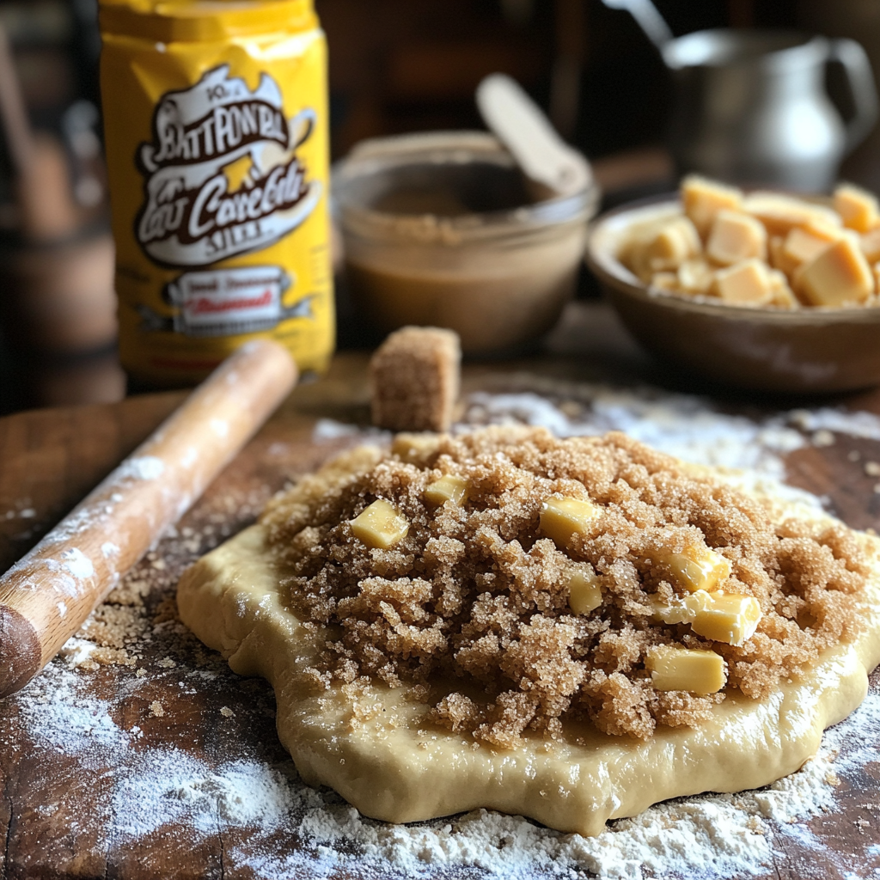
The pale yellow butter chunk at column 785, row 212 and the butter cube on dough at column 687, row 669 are 0.26 m apart.
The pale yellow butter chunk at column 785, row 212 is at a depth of 0.64 m.
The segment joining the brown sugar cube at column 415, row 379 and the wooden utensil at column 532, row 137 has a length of 0.16 m.
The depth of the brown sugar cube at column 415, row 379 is 0.61 m.
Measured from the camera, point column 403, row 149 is 0.73 m away.
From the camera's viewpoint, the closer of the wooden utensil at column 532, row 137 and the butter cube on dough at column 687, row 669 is the butter cube on dough.
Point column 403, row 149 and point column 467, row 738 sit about 0.36 m from each other.
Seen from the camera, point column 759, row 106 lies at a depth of 0.76 m.
